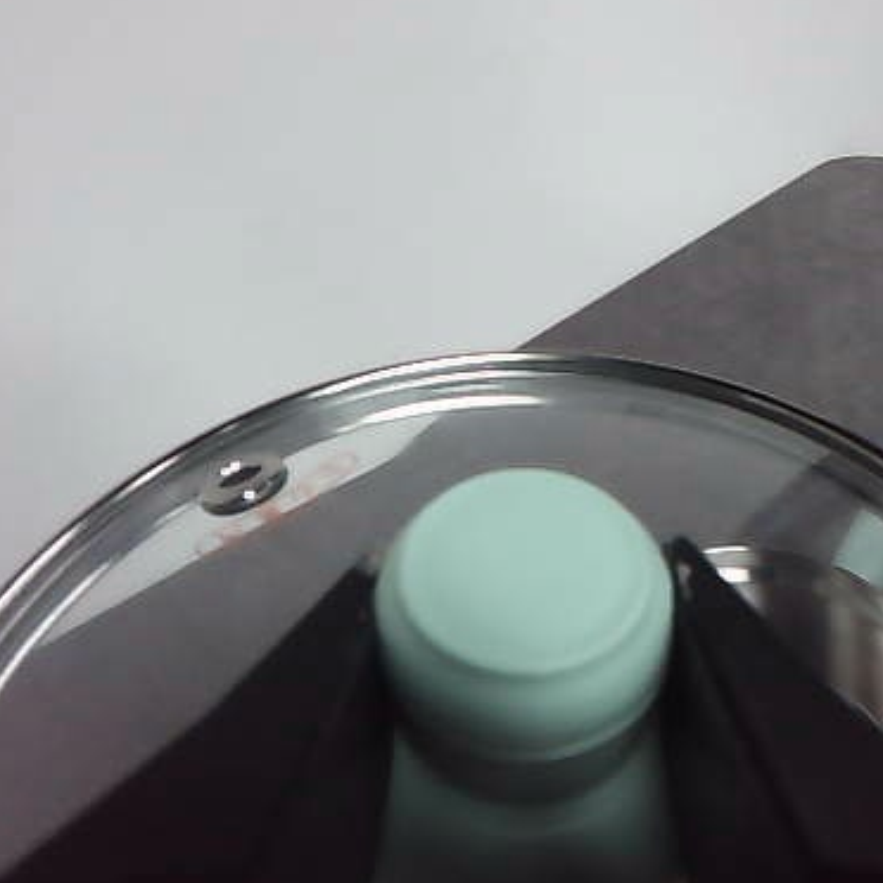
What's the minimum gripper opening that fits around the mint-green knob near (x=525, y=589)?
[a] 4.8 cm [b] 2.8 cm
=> b
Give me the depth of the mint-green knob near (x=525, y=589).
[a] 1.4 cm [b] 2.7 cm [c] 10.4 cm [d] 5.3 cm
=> c
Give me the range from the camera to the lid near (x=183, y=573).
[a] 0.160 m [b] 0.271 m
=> a
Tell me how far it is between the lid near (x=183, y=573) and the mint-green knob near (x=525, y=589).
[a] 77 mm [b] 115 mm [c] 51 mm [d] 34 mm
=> a
